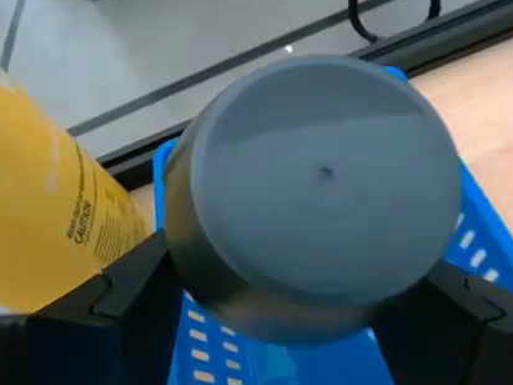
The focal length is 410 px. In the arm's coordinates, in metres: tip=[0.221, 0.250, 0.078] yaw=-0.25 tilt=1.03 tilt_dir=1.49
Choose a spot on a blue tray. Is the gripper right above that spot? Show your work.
Blue tray: at (491, 261)
Where the gripper would land: (269, 236)
Gap right in the image ≈ 0.065 m
Gap up in the image ≈ 0.003 m
Image right, in the arm's axes = (cos(yaw), sin(yaw)) = (cos(-0.25), sin(-0.25)) = (0.969, -0.247)
Image up, in the arm's axes = (-sin(yaw), cos(yaw)) = (0.247, 0.969)
Move = gap right × image right + gap up × image up = 0.065 × (0.969, -0.247) + 0.003 × (0.247, 0.969) = (0.064, -0.013) m
Target = tip + move = (0.221, 0.250) + (0.064, -0.013) = (0.285, 0.237) m
Distance to move = √(0.064² + (-0.013)²) = 0.065 m
Lined up (within 0.02 m)? 0.065 ≥ 0.02, so no
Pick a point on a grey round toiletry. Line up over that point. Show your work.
Grey round toiletry: at (323, 186)
Where the gripper would land: (269, 236)
Gap right in the image ≈ 0.017 m
Gap up in the image ≈ -0.016 m, after correcting for the viewing angle (in raw pixels, the point is above the landing spot)
Image right, in the arm's axes = (cos(yaw), sin(yaw)) = (cos(-0.25), sin(-0.25)) = (0.969, -0.247)
Image up, in the arm's axes = (-sin(yaw), cos(yaw)) = (0.247, 0.969)
Move = gap right × image right + gap up × image up = 0.017 × (0.969, -0.247) + (-0.016) × (0.247, 0.969) = (0.013, -0.020) m
Target = tip + move = (0.221, 0.250) + (0.013, -0.020) = (0.234, 0.230) m
Distance to move = √(0.013² + (-0.020)²) = 0.024 m
Lined up before the move (within 0.02 m)? 0.024 ≥ 0.02, so no
